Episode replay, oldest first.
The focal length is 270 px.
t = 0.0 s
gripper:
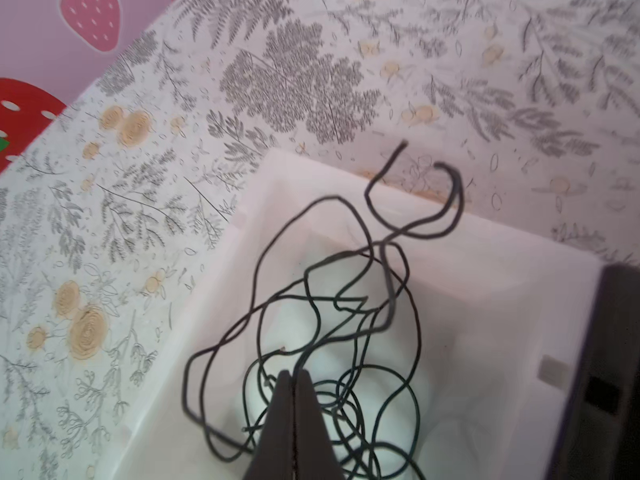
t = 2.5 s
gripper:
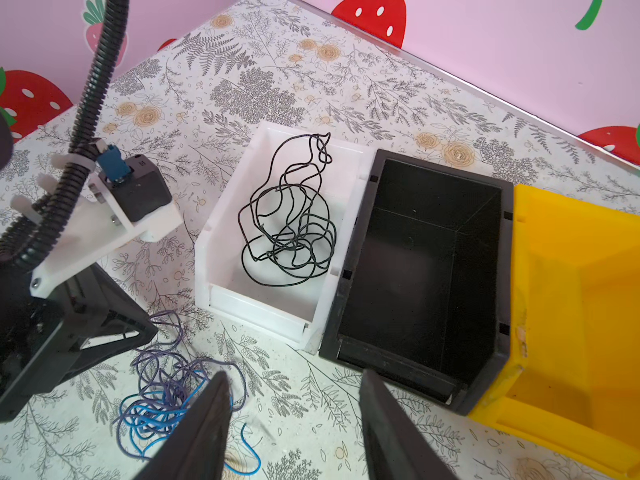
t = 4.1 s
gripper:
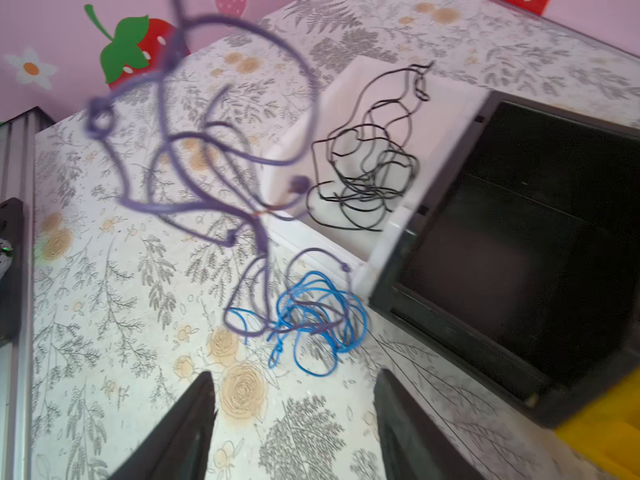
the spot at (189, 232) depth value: 28.9 cm
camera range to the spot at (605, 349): 15.1 cm
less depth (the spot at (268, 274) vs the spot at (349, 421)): the spot at (349, 421)
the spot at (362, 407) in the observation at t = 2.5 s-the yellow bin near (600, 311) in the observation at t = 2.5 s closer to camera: the spot at (362, 407) in the observation at t = 2.5 s
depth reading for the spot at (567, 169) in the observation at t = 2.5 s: 36.0 cm
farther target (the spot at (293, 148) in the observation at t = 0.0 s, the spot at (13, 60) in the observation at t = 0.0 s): the spot at (13, 60) in the observation at t = 0.0 s
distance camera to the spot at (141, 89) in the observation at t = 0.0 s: 26.7 cm
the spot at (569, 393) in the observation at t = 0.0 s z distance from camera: 8.0 cm
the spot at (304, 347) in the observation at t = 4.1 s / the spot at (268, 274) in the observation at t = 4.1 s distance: 7.2 cm
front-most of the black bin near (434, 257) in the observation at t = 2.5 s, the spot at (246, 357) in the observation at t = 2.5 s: the spot at (246, 357) in the observation at t = 2.5 s
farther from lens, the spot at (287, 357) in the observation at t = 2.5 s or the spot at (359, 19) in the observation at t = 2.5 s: the spot at (359, 19) in the observation at t = 2.5 s
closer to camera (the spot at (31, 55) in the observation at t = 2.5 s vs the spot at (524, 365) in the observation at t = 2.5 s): the spot at (524, 365) in the observation at t = 2.5 s
